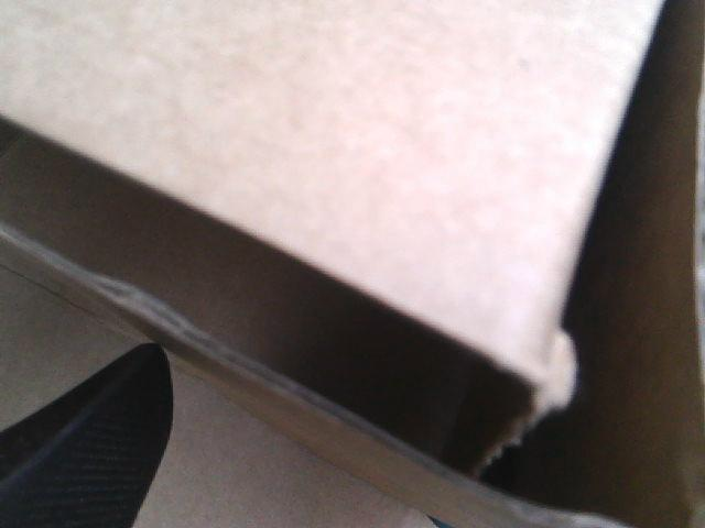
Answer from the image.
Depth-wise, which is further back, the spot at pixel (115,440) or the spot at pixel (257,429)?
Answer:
The spot at pixel (257,429).
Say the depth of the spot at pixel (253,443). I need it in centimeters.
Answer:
Roughly 22.8 cm.
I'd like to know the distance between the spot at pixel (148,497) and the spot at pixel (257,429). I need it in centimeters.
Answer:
Roughly 4.9 cm.
